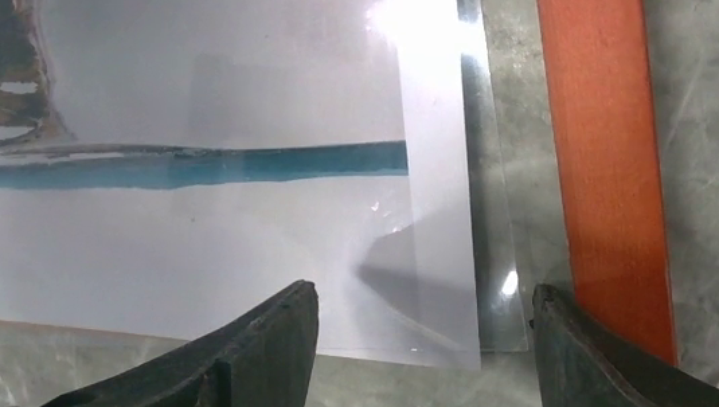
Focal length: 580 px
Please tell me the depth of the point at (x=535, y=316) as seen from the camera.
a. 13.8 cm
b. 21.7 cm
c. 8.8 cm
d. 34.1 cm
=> a. 13.8 cm
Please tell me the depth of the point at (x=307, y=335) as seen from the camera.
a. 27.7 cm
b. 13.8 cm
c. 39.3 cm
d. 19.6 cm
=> b. 13.8 cm
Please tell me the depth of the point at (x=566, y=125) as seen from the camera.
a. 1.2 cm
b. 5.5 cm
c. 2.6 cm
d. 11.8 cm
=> d. 11.8 cm
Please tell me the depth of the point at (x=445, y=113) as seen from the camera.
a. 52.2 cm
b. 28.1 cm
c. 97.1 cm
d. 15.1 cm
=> d. 15.1 cm
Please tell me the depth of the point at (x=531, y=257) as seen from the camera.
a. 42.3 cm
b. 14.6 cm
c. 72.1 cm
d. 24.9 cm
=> b. 14.6 cm
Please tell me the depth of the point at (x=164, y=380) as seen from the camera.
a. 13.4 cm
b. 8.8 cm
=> b. 8.8 cm
